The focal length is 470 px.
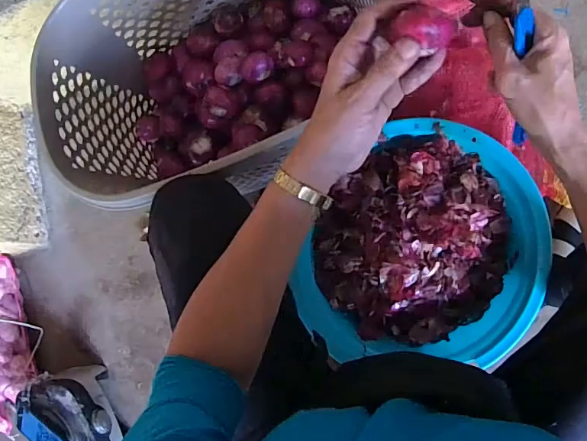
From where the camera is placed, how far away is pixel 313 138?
1.149 ft

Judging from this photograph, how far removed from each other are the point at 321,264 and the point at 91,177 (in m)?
0.374

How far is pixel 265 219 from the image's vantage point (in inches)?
14.48

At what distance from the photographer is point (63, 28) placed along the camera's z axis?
53.9 centimetres

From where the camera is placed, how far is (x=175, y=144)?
736 millimetres

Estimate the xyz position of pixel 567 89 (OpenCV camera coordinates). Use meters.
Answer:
(0.195, -0.089, 0.286)

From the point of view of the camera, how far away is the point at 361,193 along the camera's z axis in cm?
70.2

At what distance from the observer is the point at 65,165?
1.743 feet

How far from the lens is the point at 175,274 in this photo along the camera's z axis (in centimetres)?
42.8

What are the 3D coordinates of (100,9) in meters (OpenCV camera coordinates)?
(-0.282, -0.279, 0.576)

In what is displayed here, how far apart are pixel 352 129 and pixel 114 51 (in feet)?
1.618

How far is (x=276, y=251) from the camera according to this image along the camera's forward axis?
376 mm

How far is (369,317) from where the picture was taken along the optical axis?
74.8cm

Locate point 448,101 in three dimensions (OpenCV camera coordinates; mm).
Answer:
(268, -203, 769)
